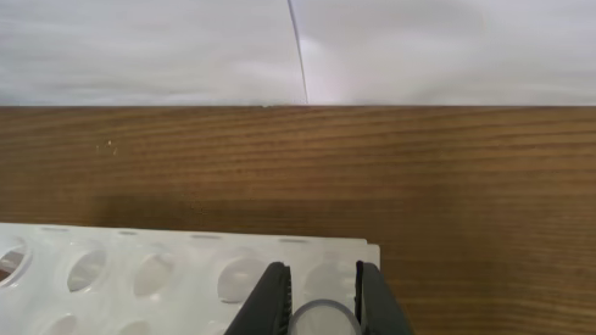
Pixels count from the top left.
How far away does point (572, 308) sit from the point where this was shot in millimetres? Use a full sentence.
From the viewpoint of this photo, point (572, 308) is 192 millimetres away.
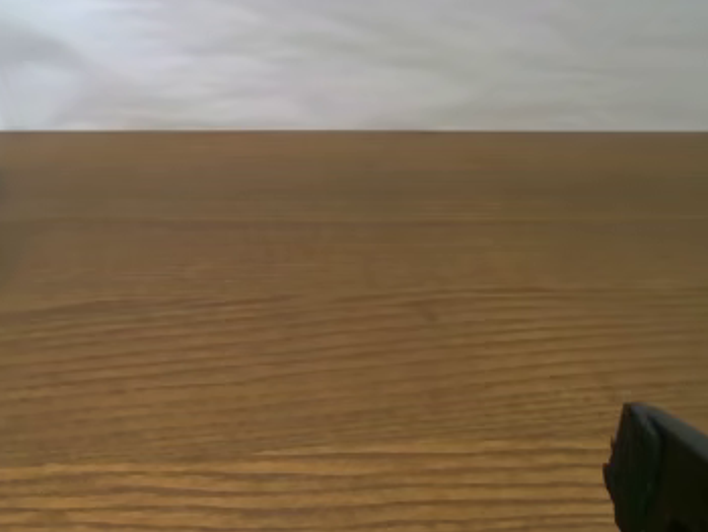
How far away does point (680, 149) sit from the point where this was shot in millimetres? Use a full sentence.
From the viewpoint of this photo, point (680, 149) is 686 millimetres away.
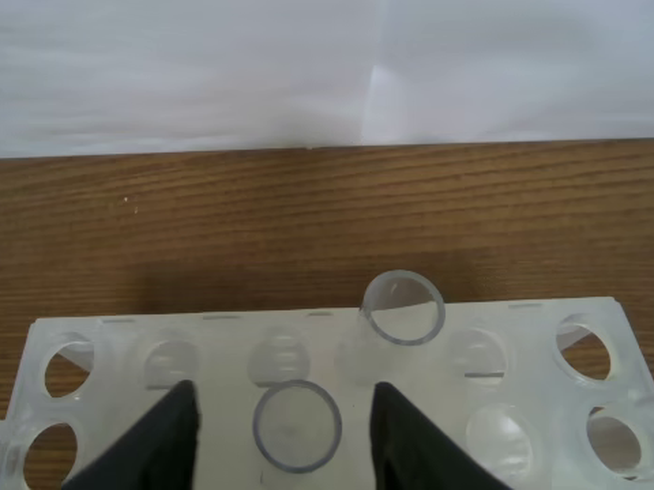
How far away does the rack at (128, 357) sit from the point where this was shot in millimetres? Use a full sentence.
From the viewpoint of this photo, the rack at (128, 357) is 125 millimetres away.
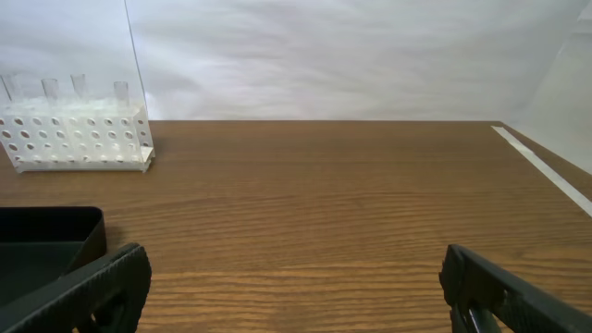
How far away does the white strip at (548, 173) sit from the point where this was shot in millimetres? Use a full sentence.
From the viewpoint of this photo, the white strip at (548, 173) is 510 millimetres away.
